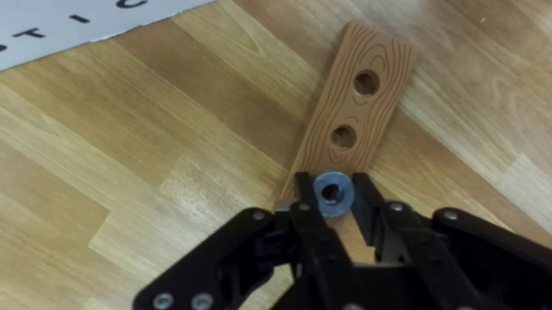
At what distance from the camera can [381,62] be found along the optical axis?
0.167m

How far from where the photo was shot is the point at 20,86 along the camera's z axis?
0.165 metres

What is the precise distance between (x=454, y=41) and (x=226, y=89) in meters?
0.126

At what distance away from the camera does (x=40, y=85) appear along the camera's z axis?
166 millimetres

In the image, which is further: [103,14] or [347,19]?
[347,19]

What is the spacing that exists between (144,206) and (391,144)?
145 mm

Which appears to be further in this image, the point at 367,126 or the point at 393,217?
the point at 367,126

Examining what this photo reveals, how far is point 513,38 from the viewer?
17.3 cm

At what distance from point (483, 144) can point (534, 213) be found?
0.058 metres

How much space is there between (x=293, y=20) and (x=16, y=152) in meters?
0.165

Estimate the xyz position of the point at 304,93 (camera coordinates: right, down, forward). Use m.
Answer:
(0.016, -0.035, 0.173)

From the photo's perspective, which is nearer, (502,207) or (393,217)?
(393,217)

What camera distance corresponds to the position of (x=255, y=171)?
180 millimetres

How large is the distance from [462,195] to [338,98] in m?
0.097

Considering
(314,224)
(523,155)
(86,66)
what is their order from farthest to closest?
(523,155)
(86,66)
(314,224)

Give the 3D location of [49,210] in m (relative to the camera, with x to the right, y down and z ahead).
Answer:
(-0.128, 0.031, 0.179)

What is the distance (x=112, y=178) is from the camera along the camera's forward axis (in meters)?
0.177

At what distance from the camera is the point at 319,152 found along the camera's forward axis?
0.175 m

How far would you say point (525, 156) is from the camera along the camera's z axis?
18.7 cm

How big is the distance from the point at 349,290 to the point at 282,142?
0.363 ft

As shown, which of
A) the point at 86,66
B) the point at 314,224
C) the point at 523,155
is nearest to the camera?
the point at 314,224

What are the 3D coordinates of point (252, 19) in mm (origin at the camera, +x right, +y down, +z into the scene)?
(-12, -71, 164)

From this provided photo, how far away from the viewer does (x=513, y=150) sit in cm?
18.5
